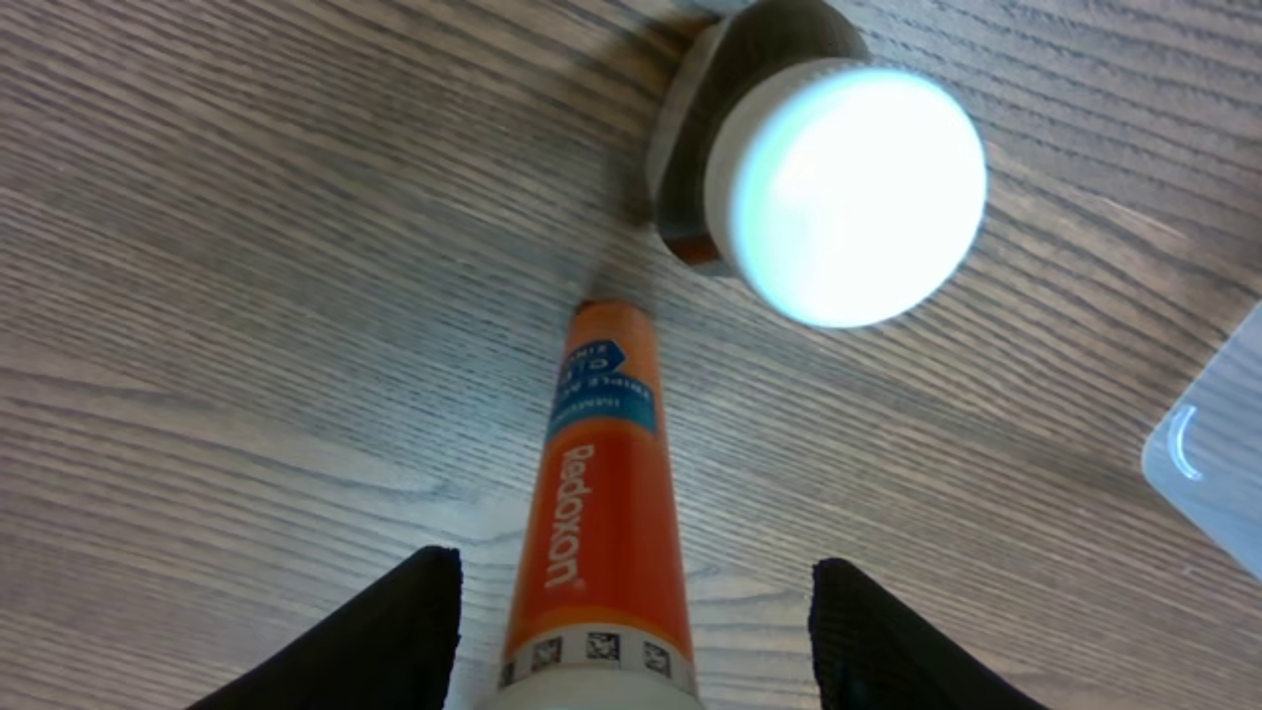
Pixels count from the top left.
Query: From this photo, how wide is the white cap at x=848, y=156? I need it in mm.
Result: Around 28 millimetres
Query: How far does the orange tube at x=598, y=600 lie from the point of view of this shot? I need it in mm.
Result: Around 83 millimetres
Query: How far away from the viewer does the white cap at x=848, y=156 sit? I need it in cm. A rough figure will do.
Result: Around 7 centimetres
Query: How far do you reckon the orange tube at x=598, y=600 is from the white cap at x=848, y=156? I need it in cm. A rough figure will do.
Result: Around 6 centimetres
